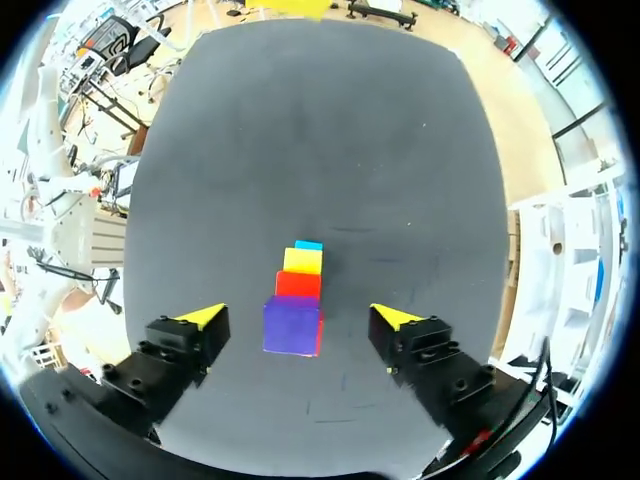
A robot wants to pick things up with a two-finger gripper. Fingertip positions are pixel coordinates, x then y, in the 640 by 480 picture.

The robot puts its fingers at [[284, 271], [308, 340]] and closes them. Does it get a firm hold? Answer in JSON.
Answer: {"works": false, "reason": "too_narrow"}

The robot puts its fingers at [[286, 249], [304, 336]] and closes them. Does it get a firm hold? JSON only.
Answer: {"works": false, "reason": "finger_hits_object"}

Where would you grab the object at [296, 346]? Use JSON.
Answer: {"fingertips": [[258, 302], [334, 311]]}

